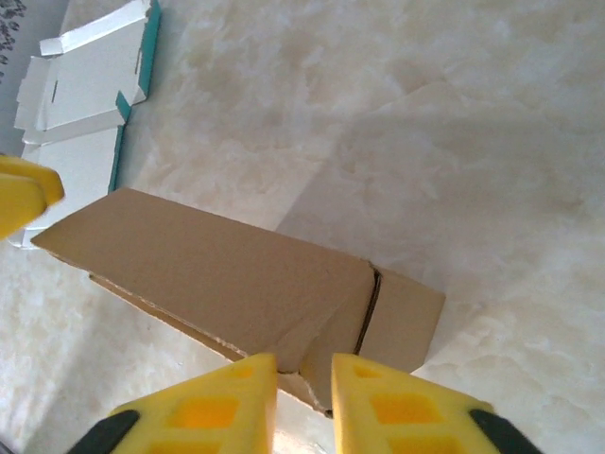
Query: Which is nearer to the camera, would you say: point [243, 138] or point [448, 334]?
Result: Point [448, 334]
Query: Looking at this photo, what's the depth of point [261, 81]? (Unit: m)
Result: Approx. 0.372 metres
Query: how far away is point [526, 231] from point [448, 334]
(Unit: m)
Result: Approx. 0.083 metres
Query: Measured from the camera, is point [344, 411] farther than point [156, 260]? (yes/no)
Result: No
